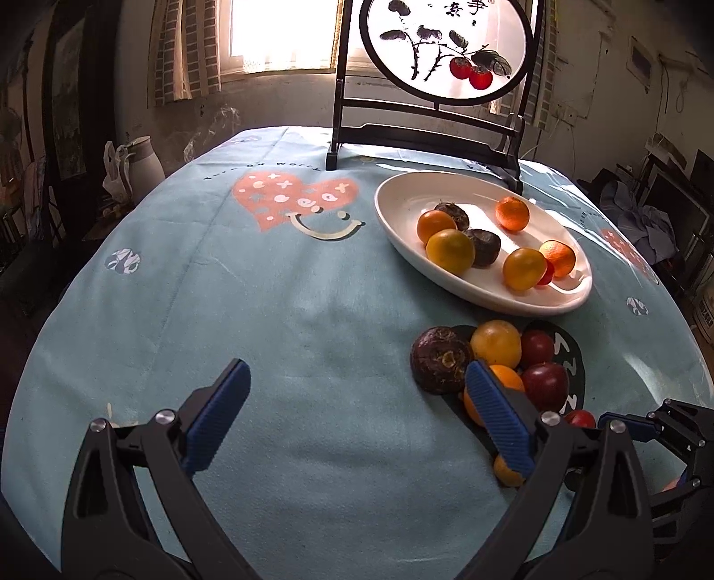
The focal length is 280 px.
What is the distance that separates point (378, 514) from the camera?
0.334 ft

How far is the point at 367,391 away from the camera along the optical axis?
0.15m

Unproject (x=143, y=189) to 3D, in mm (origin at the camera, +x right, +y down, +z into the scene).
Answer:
(-669, -294, 631)

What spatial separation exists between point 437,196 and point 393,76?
0.811 feet

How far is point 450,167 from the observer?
17.52 inches

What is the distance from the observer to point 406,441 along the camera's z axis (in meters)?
0.13

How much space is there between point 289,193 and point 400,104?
0.26 meters

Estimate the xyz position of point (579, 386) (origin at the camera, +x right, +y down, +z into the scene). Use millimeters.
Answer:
(183, 85, 158)

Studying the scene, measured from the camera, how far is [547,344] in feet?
0.53

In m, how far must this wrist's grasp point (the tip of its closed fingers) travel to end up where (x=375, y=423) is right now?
0.05

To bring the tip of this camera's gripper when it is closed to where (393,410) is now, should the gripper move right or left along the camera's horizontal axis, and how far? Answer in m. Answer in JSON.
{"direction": "right", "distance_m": 0.021}

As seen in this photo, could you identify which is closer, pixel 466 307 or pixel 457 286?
pixel 457 286

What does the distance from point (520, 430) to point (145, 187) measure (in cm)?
97.3

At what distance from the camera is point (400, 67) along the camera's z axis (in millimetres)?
359

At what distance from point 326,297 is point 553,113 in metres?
1.33

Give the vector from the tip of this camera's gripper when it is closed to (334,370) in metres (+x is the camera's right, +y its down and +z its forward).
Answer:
(-0.014, 0.019, 0.033)

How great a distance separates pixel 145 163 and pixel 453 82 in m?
0.86

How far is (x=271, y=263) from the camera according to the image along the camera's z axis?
222 millimetres

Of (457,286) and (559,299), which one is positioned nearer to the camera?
(457,286)

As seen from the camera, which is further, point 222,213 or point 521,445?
point 222,213

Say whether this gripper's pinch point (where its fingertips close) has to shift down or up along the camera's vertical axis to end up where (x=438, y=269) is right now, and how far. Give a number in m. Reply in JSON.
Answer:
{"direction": "up", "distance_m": 0.045}

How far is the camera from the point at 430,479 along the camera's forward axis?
0.12 m

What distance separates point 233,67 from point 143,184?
1.916 ft

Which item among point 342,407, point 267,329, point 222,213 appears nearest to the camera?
point 342,407

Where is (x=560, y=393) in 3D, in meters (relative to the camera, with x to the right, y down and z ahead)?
(0.127, 0.069, 0.126)

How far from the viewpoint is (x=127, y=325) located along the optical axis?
6.14 inches

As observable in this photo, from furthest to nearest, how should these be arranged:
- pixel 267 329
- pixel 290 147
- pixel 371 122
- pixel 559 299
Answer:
pixel 371 122 → pixel 290 147 → pixel 559 299 → pixel 267 329
